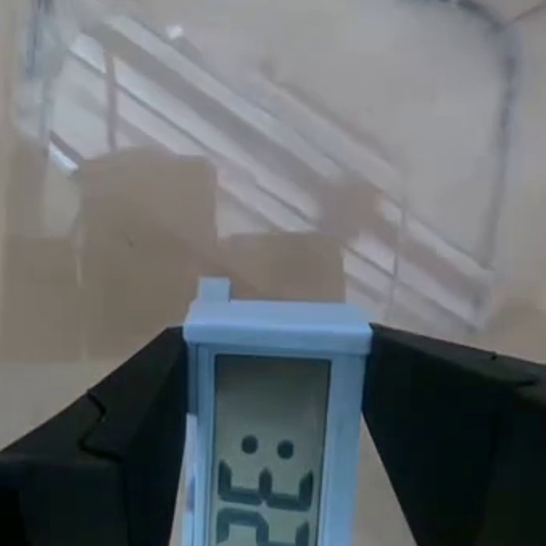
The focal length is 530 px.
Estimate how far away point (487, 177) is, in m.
0.167
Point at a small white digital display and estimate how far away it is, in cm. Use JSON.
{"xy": [271, 387], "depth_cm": 10.4}
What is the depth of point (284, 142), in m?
0.156
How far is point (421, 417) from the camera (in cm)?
7.5
